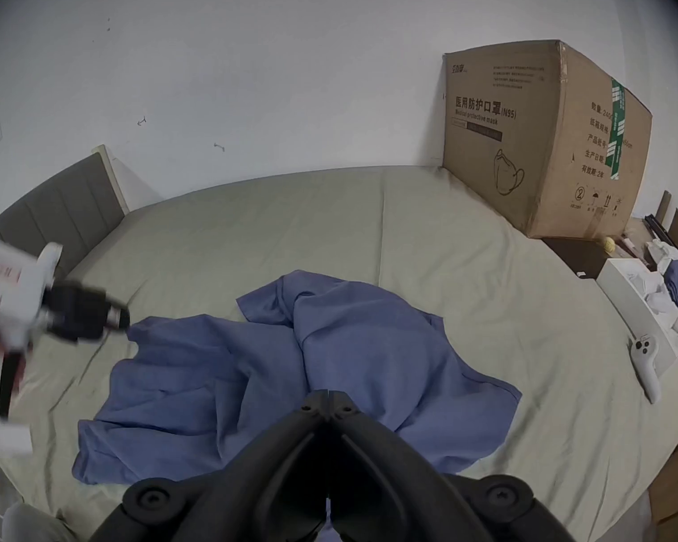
What's the camera depth reading for the surface at (240, 165) in mm? Format: JSON Answer: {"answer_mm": 941}
Estimate depth: the surface at (537, 397). Use mm. Format: JSON Answer: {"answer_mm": 229}
How far into the scene is the surface at (241, 252), counting from the camera in mm? Format: JSON Answer: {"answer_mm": 514}
how far away is the surface at (362, 87) from the camera in this shot
Use mm. Format: JSON Answer: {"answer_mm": 798}
Report the depth value at the surface at (145, 283). Use mm. Format: JSON Answer: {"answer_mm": 458}
Tell me the distance from the camera to the surface at (148, 107). Use mm. Format: JSON Answer: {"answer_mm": 712}
